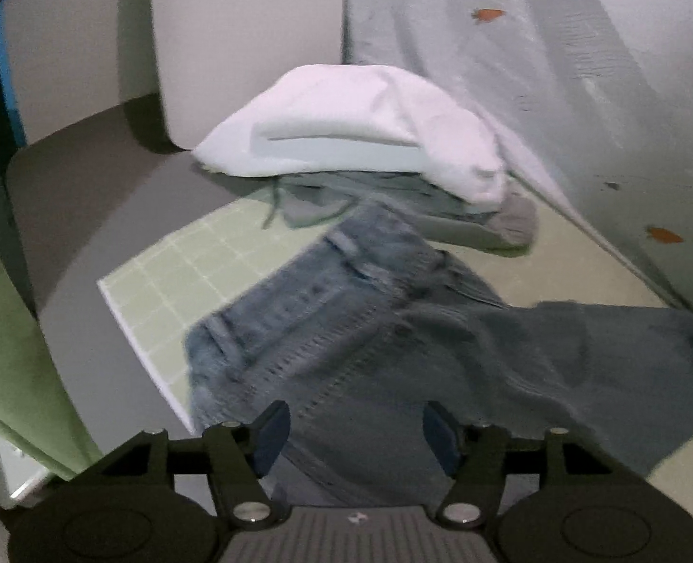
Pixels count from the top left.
Point (649, 229) sits 404 millimeters from the camera.
Point (303, 117) sits 371 millimeters from the camera.
Point (532, 391) sits 248 millimeters from the camera.
Point (180, 395) sits 254 millimeters from the camera.
Point (172, 413) sits 244 millimeters from the camera.
Point (287, 214) sits 405 millimeters from the camera.
The camera sees point (372, 374) at a depth of 265 millimeters.
